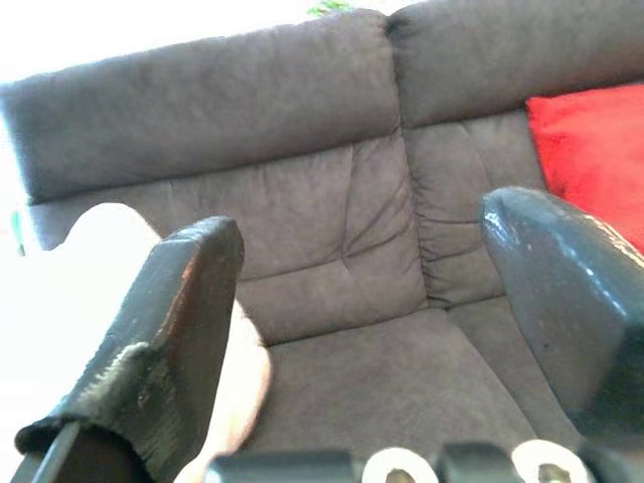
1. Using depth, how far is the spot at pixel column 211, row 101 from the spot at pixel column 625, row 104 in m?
0.686 m
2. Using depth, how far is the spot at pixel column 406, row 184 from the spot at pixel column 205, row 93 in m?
0.373 m
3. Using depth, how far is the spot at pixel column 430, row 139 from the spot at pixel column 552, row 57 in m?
0.237 m
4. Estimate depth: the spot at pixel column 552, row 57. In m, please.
0.677 m
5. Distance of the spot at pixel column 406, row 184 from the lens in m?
0.728 m
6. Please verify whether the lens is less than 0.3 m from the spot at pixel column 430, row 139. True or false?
False
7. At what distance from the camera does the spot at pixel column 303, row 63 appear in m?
0.658 m
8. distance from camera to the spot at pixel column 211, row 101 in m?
0.651 m
